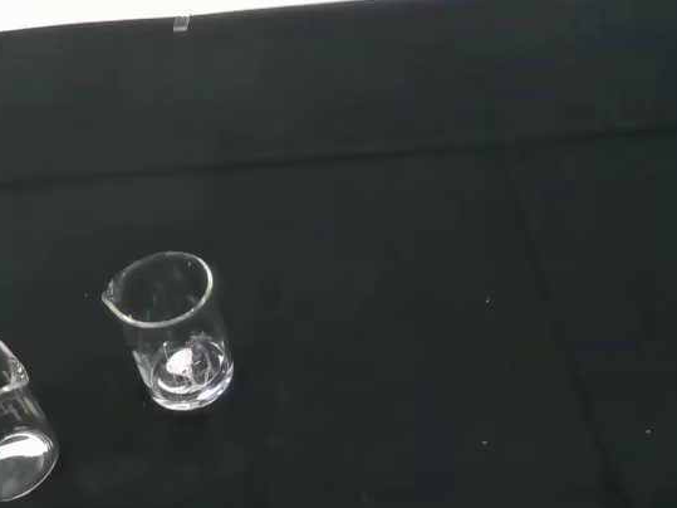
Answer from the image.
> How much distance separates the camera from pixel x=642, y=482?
Around 19.2 in.
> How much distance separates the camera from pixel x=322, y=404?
Around 21.4 in.
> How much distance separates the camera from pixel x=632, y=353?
Around 22.2 in.
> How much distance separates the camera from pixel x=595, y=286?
Around 24.2 in.
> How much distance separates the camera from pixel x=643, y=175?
Around 28.1 in.
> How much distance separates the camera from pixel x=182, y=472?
Around 20.1 in.
